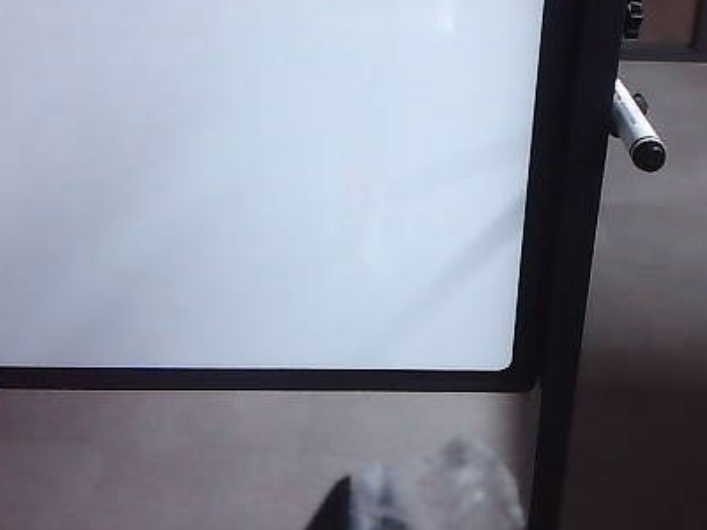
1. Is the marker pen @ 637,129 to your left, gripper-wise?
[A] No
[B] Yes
A
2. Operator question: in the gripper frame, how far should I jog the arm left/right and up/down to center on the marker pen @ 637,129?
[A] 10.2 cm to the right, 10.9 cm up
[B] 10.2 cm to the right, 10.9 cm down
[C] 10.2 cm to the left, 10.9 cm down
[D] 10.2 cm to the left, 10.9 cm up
B
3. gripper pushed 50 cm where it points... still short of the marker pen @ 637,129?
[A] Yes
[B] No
B
